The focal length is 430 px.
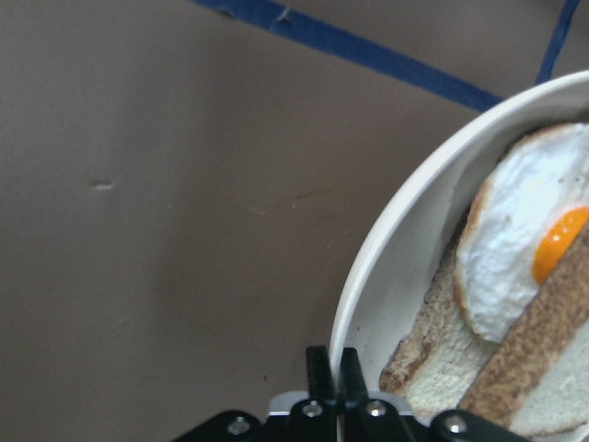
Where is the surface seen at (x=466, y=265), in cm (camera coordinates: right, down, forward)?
(5.7, 1.5, 14.5)

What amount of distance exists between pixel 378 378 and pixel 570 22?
8.97 inches

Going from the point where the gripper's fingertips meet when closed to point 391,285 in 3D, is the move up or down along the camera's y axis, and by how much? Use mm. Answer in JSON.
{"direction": "up", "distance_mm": 34}

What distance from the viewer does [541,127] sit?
14.3 cm

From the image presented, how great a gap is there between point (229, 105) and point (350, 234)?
89 millimetres

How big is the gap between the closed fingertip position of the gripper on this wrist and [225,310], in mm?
67

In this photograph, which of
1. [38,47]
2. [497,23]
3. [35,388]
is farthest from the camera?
[497,23]

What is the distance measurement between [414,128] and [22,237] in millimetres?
185

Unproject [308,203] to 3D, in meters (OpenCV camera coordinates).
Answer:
(0.005, -0.008, 0.208)

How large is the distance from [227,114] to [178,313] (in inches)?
3.68

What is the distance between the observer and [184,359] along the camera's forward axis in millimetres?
205

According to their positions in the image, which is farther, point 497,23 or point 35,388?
point 497,23

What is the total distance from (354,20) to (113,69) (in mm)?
106

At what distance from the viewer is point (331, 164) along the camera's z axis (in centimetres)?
20.8

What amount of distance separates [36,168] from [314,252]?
0.415 ft

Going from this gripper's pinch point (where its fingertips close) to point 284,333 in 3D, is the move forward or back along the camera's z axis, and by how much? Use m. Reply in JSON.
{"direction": "forward", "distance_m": 0.063}

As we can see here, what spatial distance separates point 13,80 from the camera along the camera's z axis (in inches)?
5.98

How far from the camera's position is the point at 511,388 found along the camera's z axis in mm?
133

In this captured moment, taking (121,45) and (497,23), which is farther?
(497,23)

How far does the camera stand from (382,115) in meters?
0.211

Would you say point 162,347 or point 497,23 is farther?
point 497,23

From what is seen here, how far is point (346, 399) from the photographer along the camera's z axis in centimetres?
12.4

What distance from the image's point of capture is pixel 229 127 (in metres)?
0.185

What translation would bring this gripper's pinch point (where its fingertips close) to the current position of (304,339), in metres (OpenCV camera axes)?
(-0.009, 0.006, 0.068)

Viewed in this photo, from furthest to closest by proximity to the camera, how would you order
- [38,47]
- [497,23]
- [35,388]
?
[497,23], [35,388], [38,47]

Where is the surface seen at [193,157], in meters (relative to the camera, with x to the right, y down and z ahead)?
(-0.045, -0.027, 0.182)

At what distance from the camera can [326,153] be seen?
0.672ft
